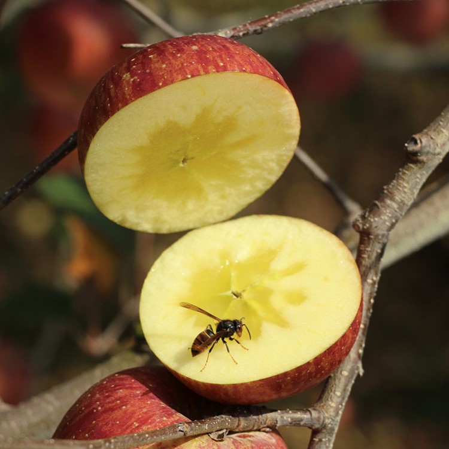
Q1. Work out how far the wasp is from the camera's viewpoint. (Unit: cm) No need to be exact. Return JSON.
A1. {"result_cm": 35}

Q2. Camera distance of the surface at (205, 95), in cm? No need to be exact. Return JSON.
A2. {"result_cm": 35}

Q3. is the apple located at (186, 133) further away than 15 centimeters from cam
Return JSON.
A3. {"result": true}

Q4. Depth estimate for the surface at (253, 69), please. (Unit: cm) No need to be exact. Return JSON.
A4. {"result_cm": 35}

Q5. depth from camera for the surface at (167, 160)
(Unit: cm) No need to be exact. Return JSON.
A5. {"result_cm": 38}

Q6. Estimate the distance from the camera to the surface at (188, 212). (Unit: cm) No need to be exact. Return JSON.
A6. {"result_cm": 41}

